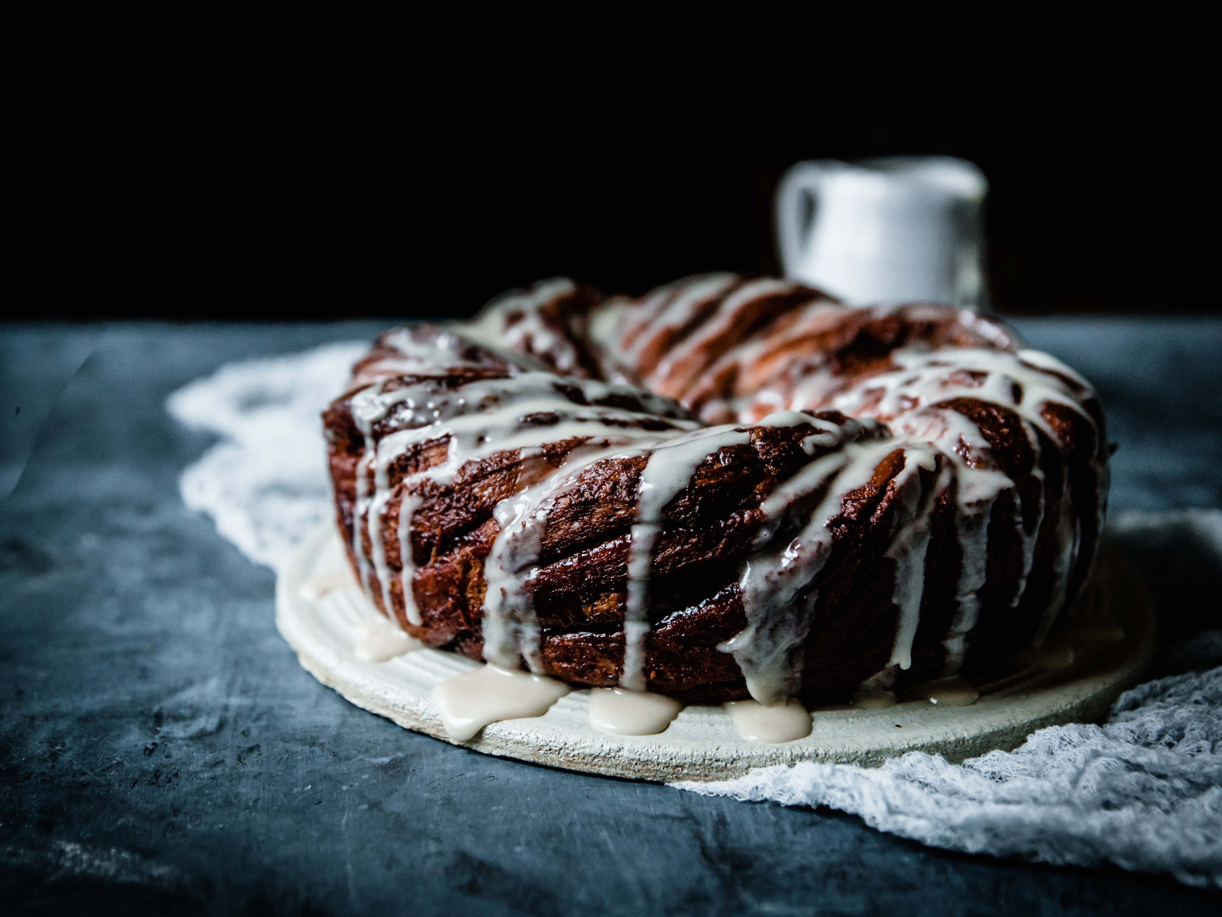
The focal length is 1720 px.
Say the depth of the round serving board.
a) 0.309 metres b) 0.526 metres
=> b
What is the true length of the white ceramic pitcher, not its size in pixels?
a) 0.095 metres b) 0.166 metres
=> a
Estimate the distance that separates the round serving board at (710,729) and the shiny glazed bread at (721,488).
a) 0.074 metres b) 0.040 metres
=> a
What would a ruler say the shiny glazed bread is, lengthwise?
a) 0.413 metres b) 0.242 metres c) 0.705 metres
=> b
Can you tell how far the white ceramic pitcher is from the camera?
a) 1.430 metres b) 0.792 metres
=> b
